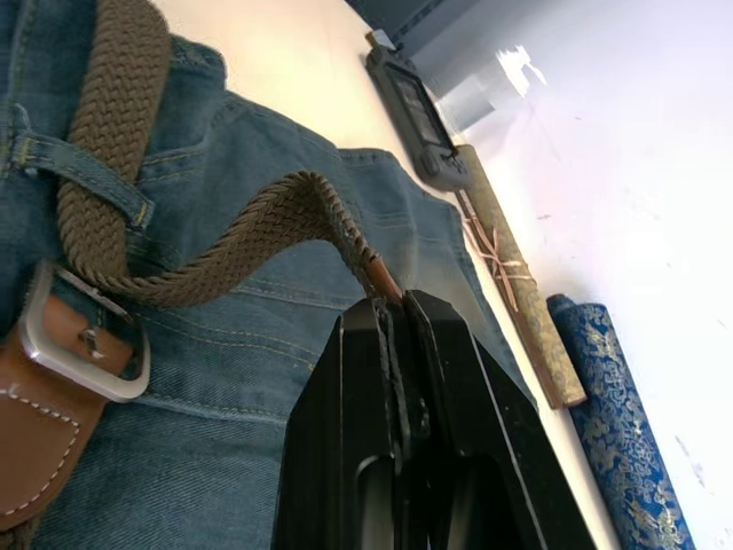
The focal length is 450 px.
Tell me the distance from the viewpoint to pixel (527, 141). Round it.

73 centimetres

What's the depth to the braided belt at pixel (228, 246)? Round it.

14 centimetres

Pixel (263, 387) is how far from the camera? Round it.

20 centimetres

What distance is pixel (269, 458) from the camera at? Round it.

19 centimetres

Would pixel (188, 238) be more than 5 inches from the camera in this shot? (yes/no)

yes

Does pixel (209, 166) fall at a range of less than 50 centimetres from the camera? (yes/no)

yes

